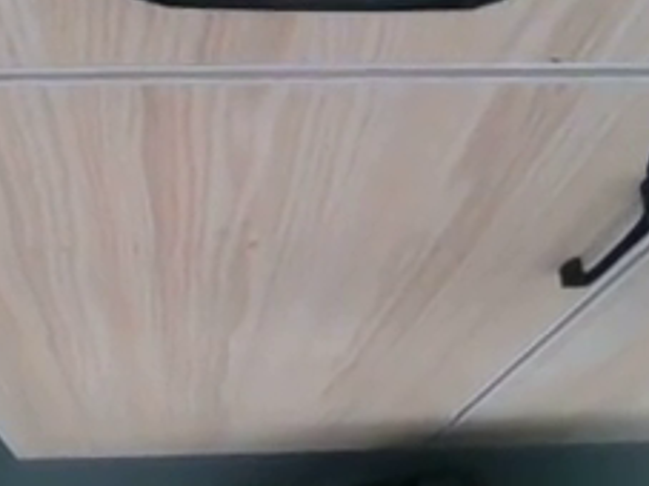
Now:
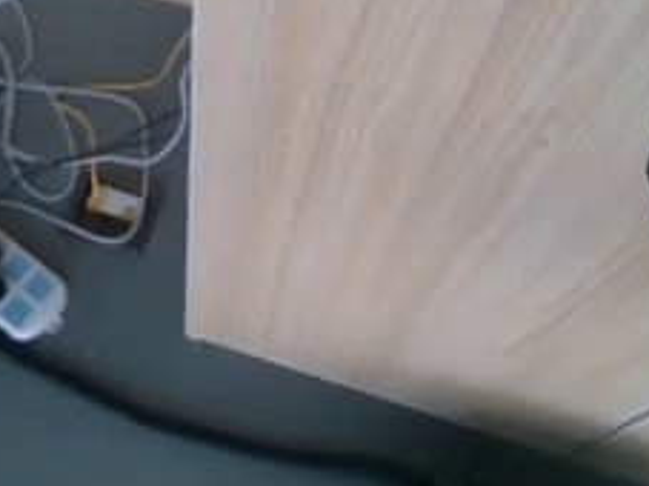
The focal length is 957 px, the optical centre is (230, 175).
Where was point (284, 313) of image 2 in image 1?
[98, 421]
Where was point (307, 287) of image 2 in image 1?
[106, 398]
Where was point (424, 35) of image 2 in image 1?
[80, 194]
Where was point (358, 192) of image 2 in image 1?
[104, 321]
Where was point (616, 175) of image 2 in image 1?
[338, 252]
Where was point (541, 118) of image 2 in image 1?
[239, 227]
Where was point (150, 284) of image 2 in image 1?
out of view
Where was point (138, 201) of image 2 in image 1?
out of view
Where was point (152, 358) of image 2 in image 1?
out of view
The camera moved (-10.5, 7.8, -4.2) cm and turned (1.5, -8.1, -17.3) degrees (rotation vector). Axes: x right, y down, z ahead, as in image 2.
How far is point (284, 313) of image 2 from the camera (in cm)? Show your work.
Same point in image 1: (98, 421)
Lens distortion: small
With the camera's turn undone = (98, 421) rotated by (-1.5, 8.1, 17.3) degrees = (162, 414)
Disparity in x = 162 - 284 = -122 px
Pixels from centre = 162 - 230 = -68 px
Depth = (focal length × move right - pixels from centre × move ahead) / disparity = (957 × (-10.5) - (-68) × (-4.2)) / (-122) = (-10048.5 - 285.6) / (-122) = -10334.1 / (-122) = 84.7 cm
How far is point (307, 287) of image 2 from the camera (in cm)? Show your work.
Same point in image 1: (106, 398)
Lens distortion: small
With the camera's turn undone = (106, 398) rotated by (-1.5, 8.1, 17.3) degrees = (176, 395)
Disparity in x = 176 - 307 = -131 px
Pixels from centre = 176 - 230 = -54 px
Depth = (focal length × move right - pixels from centre × move ahead) / disparity = (957 × (-10.5) - (-54) × (-4.2)) / (-131) = (-10048.5 - 226.8) / (-131) = -10275.3 / (-131) = 78.4 cm
